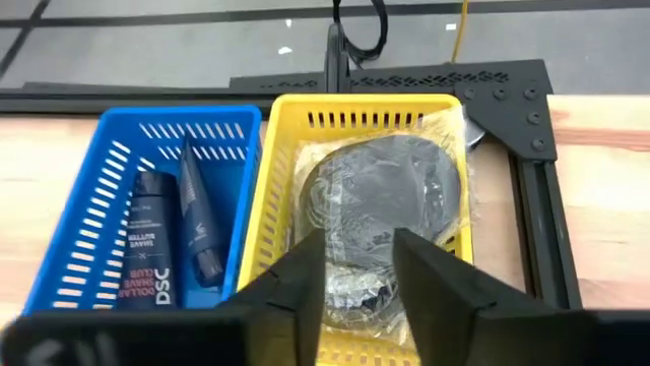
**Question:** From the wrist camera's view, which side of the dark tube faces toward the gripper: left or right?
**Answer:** Right.

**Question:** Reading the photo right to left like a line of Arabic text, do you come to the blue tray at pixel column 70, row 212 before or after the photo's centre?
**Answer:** After.

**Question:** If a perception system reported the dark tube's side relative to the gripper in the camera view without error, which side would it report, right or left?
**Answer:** Left.

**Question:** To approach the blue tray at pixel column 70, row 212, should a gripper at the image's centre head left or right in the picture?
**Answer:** Left.

